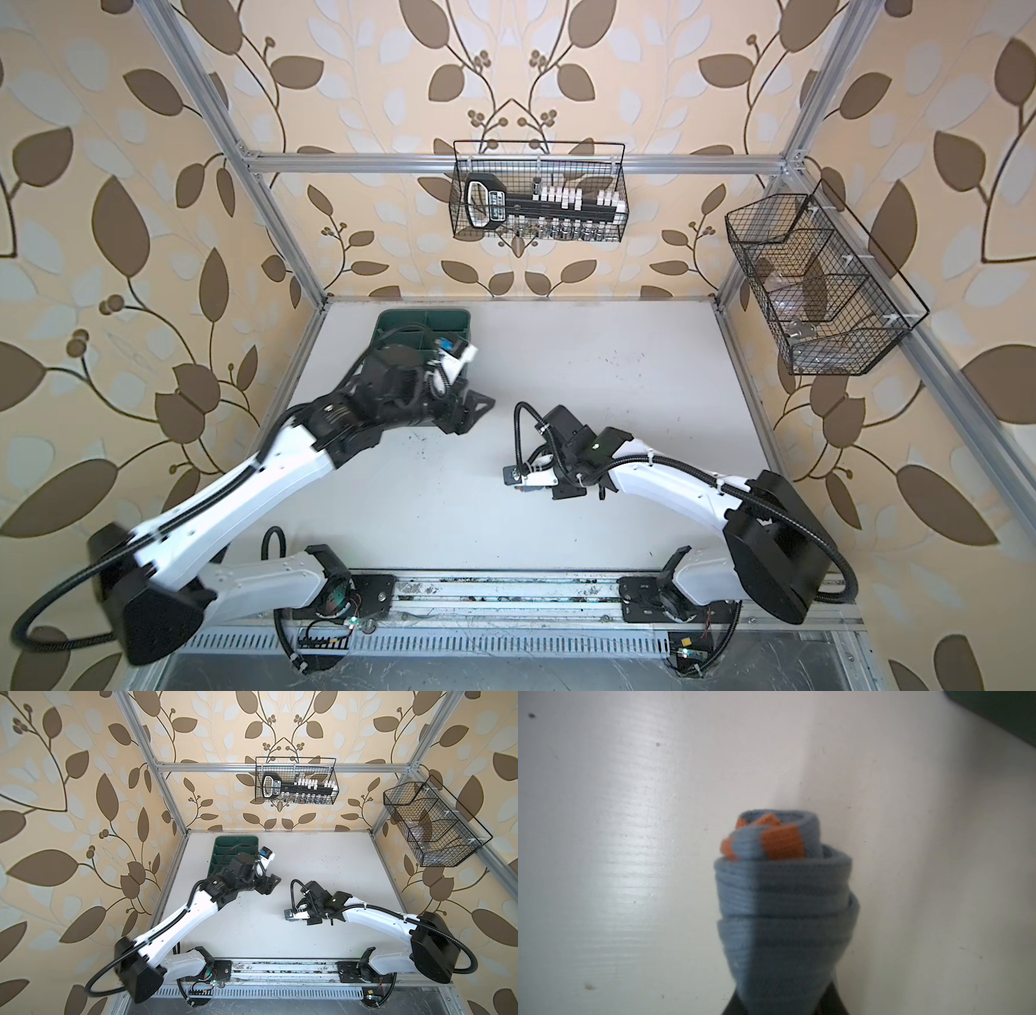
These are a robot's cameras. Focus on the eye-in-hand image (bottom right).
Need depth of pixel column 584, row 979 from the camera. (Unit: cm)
Pixel column 584, row 979 sits about 11.8 cm away.
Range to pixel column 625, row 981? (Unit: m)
Pixel column 625, row 981 sits about 0.124 m away.
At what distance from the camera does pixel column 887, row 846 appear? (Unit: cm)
Its depth is about 17.7 cm.
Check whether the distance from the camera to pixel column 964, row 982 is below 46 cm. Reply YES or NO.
YES
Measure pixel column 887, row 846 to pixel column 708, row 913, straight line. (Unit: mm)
Somewhere around 169 mm.
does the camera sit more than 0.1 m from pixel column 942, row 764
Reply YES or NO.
YES
